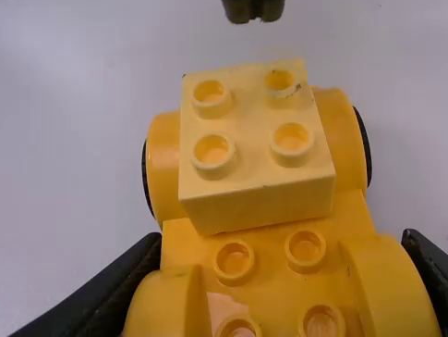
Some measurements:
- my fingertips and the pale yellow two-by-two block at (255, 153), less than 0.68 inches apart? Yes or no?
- no
